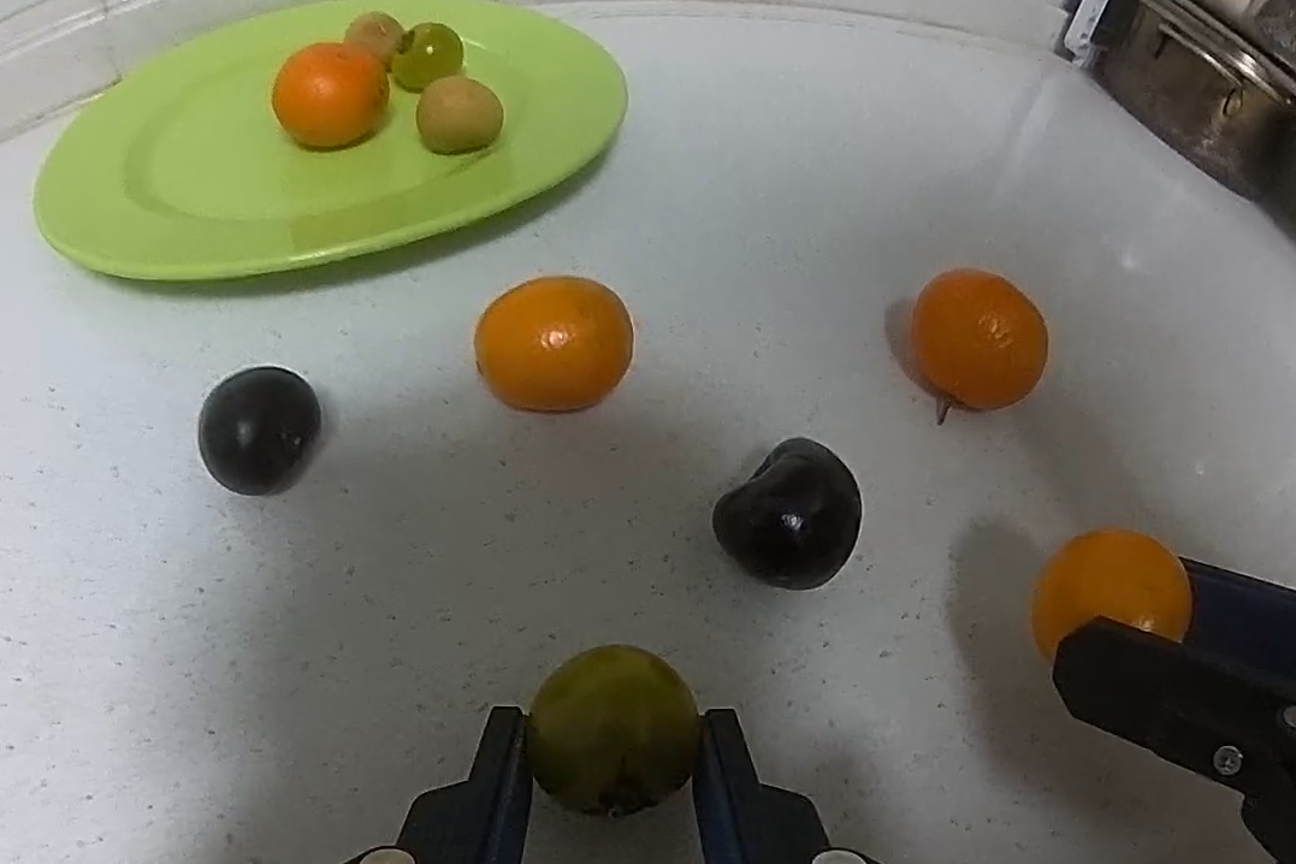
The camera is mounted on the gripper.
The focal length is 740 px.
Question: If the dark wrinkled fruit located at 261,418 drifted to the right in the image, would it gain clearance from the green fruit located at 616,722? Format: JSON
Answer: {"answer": "no"}

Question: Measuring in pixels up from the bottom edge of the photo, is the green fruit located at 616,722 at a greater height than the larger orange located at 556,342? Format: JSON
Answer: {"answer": "no"}

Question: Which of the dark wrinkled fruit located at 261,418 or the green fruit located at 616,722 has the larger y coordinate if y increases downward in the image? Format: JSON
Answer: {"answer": "the green fruit"}

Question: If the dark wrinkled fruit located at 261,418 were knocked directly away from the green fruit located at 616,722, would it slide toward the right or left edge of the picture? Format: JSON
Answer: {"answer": "left"}

